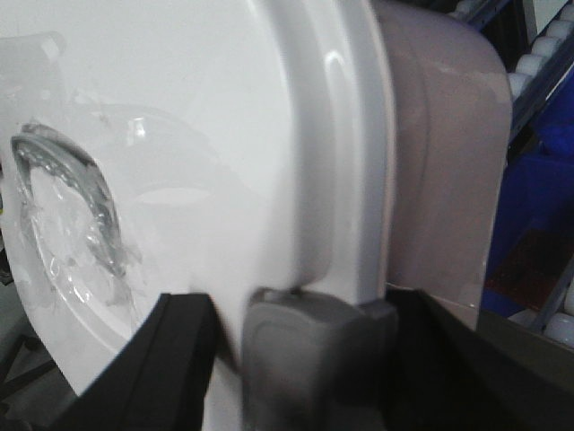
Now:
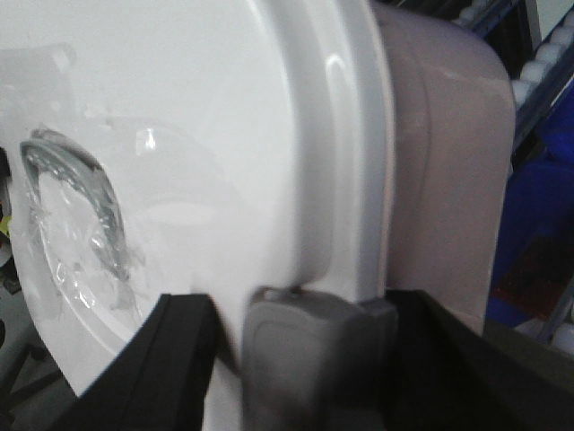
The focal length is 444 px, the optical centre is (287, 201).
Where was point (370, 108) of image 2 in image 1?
[372, 106]
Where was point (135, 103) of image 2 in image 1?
[131, 100]
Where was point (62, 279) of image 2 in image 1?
[56, 274]
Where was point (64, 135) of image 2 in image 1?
[55, 129]
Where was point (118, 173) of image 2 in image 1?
[114, 170]
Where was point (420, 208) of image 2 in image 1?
[419, 206]
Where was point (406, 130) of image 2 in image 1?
[407, 128]
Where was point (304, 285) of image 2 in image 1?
[304, 286]
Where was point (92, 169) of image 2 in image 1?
[86, 165]
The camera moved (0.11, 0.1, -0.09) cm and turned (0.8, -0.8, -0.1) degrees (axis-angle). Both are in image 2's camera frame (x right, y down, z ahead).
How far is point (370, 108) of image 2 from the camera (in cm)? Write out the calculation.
Same point in image 1: (372, 106)
Lens distortion: small
Corrected for the turn = (372, 106) rotated by (-0.8, 0.8, 0.1) degrees = (378, 112)
Shift in x = 378 − 370 = 8 px, too small to triangulate
Depth ≈ 8.0 cm
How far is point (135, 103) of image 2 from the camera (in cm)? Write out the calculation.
Same point in image 1: (131, 100)
Lens distortion: small
Corrected for the turn = (131, 100) rotated by (-0.8, 0.8, 0.1) degrees = (139, 107)
Shift in x = 139 − 135 = 4 px, too small to triangulate
Depth ≈ 11.0 cm
